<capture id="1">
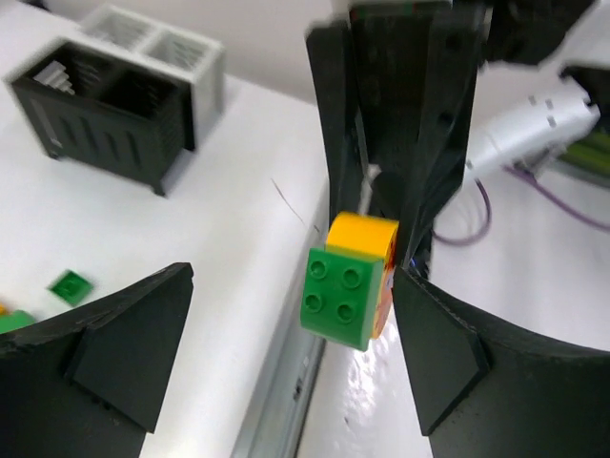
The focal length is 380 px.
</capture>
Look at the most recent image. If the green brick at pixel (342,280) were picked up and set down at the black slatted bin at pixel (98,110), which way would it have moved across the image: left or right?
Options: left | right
left
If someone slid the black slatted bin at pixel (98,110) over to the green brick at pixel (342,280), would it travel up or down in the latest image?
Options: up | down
down
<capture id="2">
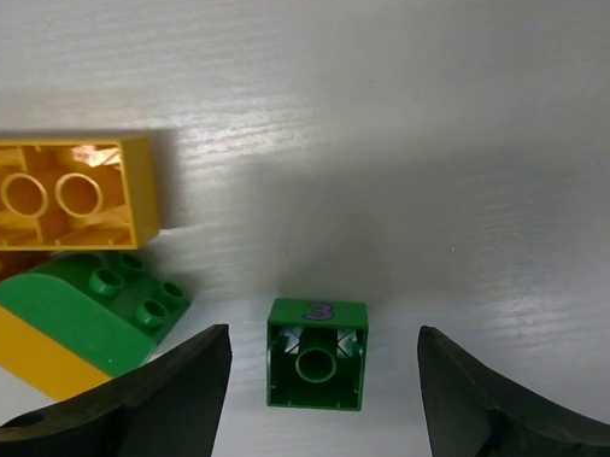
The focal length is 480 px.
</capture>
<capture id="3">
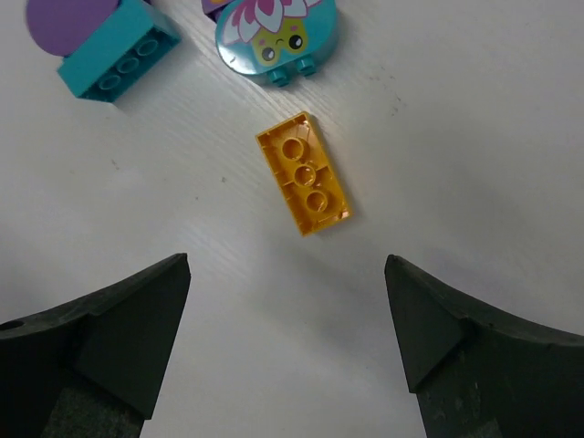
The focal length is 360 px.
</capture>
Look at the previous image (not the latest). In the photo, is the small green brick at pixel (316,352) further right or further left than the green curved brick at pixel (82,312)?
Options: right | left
right
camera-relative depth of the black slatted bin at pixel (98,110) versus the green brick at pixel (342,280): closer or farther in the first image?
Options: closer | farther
farther
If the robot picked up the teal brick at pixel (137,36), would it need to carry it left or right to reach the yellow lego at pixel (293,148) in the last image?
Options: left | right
right
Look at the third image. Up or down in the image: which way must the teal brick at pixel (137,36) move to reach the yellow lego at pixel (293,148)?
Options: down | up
down
